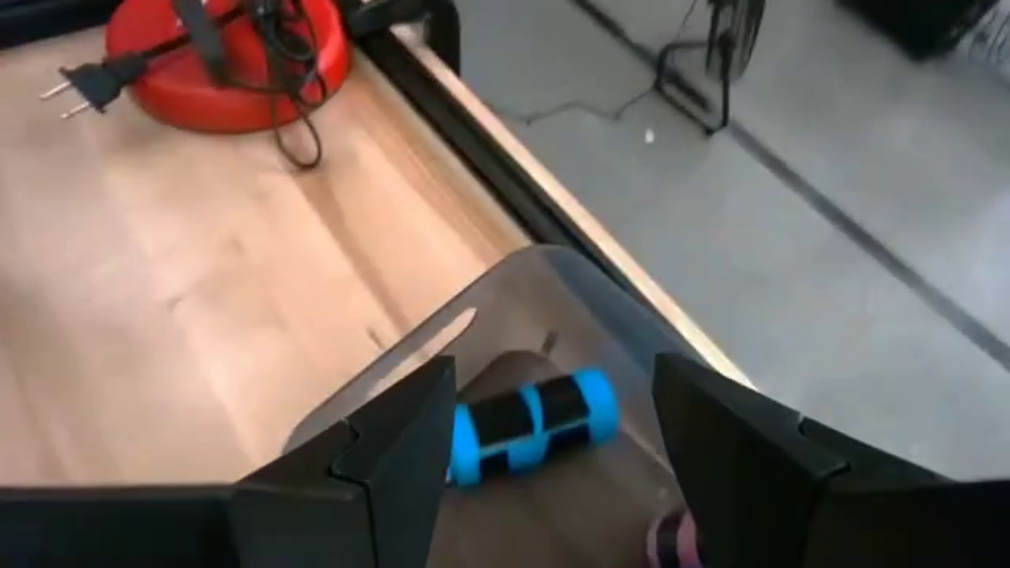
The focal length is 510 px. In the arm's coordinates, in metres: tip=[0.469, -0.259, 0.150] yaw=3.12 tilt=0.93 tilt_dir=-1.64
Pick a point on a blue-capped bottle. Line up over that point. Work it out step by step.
Blue-capped bottle: pixel (531, 425)
Going straight down, the gripper lands at: (515, 500)
Gap right in the image: about 0.004 m
Gap up in the image: about 0.024 m
Image right, in the arm's axes = (cos(yaw), sin(yaw)) = (cos(3.12), sin(3.12)) = (-1.000, 0.022)
Image up, in the arm's axes = (-sin(yaw), cos(yaw)) = (-0.022, -1.000)
Move = gap right * image right + gap up * image up = 0.004 * (-1.000, 0.022) + 0.024 * (-0.022, -1.000) = (-0.005, -0.024) m
Target = tip + move = (0.469, -0.259) + (-0.005, -0.024) = (0.464, -0.283) m
Length of the move = sqrt((-0.005)^2 + (-0.024)^2) = 0.025 m
Lined up before moving (within 0.02 m)? 0.025 >= 0.02, so no
